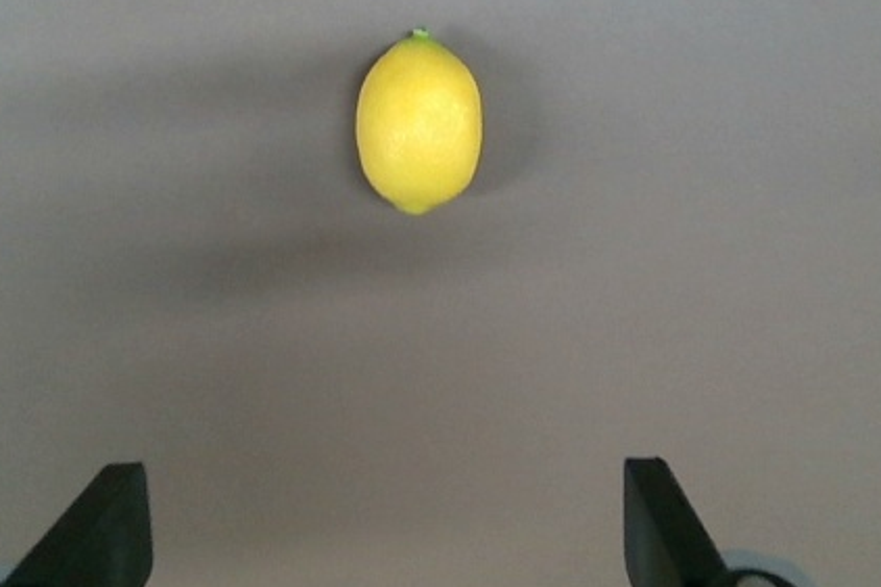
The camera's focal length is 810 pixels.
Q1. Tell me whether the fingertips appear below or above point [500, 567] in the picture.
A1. Above.

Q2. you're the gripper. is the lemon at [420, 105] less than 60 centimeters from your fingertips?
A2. Yes.

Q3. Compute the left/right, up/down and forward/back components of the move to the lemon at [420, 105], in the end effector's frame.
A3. 0.3 centimeters to the right, 6.7 centimeters up, 23.6 centimeters forward.

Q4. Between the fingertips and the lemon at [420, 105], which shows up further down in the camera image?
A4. The fingertips.

